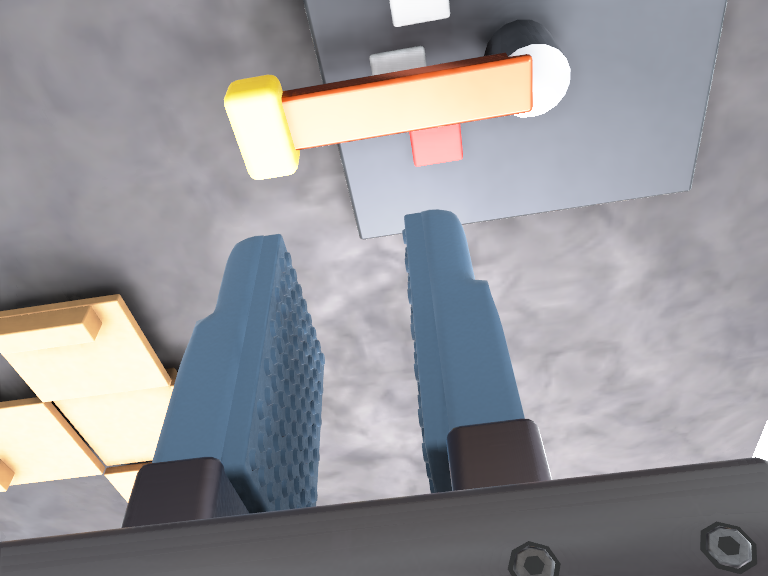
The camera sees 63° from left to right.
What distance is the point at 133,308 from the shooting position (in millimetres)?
349

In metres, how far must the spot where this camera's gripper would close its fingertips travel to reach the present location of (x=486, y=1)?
0.157

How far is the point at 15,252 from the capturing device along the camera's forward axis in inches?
12.65

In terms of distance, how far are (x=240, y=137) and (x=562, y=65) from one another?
4.74 inches

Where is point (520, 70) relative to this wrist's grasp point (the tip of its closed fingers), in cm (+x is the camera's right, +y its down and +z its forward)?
(5.4, -7.9, 9.1)

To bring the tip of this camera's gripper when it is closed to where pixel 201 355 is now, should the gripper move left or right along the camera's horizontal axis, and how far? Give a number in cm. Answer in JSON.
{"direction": "left", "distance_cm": 2.3}

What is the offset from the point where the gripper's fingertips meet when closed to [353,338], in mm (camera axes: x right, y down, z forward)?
(-13, 29, 239)

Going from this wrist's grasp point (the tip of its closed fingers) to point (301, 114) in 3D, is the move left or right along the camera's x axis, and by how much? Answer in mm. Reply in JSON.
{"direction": "left", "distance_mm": 26}

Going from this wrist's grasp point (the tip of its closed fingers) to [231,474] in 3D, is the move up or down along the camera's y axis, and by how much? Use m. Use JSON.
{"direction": "down", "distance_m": 0.023}

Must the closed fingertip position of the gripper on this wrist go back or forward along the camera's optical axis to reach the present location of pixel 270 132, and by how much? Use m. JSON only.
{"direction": "forward", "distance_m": 0.097}

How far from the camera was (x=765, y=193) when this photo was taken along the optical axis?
1.016ft

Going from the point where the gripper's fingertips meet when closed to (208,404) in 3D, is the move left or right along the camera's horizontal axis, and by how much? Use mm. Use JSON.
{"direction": "left", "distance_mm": 20}

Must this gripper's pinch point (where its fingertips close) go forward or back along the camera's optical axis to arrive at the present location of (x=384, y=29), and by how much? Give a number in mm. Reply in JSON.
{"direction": "forward", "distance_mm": 109}

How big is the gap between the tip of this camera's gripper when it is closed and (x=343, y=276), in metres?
0.208

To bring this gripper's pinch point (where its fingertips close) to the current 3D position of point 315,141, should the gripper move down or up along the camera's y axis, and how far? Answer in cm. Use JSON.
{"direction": "up", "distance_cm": 5.8}

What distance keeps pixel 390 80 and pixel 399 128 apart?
19 mm

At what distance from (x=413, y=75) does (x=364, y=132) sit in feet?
0.092

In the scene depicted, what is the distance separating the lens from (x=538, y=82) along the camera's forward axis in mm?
227

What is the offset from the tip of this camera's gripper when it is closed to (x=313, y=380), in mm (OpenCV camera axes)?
(-9, 18, -5)

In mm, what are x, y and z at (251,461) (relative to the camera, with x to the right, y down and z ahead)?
(-18, 23, 83)
